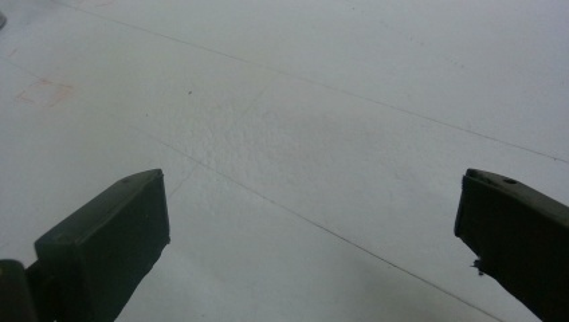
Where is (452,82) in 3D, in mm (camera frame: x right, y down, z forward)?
(114, -53, 196)

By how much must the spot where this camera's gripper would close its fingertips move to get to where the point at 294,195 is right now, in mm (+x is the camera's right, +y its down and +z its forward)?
(-3, 13, 52)

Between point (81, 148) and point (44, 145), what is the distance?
1.19 inches

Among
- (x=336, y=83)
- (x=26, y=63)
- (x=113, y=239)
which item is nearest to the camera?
(x=113, y=239)

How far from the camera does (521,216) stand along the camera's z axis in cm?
7.0

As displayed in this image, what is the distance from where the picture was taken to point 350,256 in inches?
5.62

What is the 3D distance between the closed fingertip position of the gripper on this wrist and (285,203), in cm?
5.4

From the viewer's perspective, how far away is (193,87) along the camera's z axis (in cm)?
22.5

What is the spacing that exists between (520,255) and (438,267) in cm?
7.0

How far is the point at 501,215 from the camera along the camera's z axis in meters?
0.08

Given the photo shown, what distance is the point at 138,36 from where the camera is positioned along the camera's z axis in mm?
275

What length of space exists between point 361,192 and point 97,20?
1.053ft

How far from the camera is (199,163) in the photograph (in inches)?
7.27

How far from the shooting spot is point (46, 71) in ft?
0.85

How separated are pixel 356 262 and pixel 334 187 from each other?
0.04 metres

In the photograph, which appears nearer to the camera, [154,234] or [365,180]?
[154,234]

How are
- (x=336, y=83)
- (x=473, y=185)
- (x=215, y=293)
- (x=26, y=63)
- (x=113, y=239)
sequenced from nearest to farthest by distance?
(x=113, y=239)
(x=473, y=185)
(x=215, y=293)
(x=336, y=83)
(x=26, y=63)

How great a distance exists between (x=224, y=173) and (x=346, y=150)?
7.5 cm

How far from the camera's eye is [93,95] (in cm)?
23.4

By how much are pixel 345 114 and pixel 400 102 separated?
1.46 inches

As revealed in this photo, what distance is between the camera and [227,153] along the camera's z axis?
0.19 meters

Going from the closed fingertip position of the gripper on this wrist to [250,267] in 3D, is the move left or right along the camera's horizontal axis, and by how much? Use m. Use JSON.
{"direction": "left", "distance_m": 0.026}

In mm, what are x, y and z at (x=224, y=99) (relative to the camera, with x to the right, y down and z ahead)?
(-43, -44, 213)

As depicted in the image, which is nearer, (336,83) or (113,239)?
(113,239)

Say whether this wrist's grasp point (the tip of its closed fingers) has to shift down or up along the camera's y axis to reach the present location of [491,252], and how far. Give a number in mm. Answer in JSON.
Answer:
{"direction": "down", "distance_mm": 19}

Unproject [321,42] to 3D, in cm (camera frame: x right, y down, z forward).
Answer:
(3.0, -9.6, 23.7)

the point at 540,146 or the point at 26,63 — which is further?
the point at 26,63
